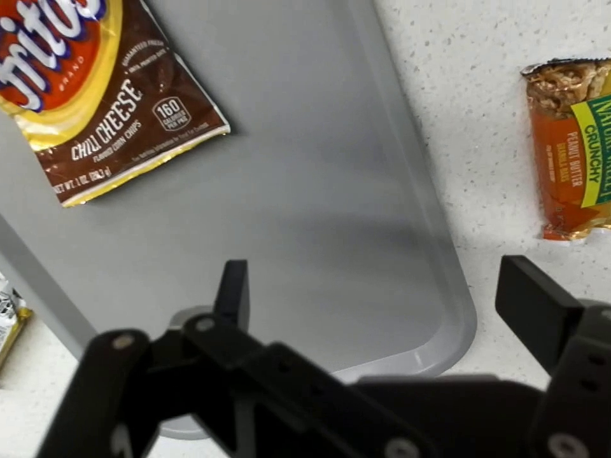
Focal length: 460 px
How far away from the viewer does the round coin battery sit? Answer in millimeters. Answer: I'd need a view that shows the round coin battery, and this one doesn't.
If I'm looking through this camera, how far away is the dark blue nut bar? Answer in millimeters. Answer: This image doesn't seem to have a dark blue nut bar in it.
